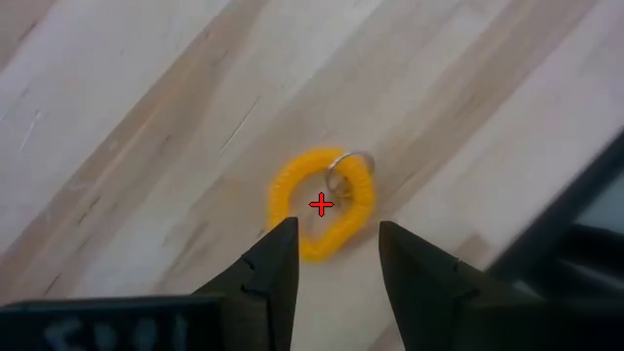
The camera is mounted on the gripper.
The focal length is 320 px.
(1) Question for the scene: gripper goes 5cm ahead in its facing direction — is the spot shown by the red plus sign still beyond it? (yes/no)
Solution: yes
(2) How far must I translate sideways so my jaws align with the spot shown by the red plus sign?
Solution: left by 0.6cm
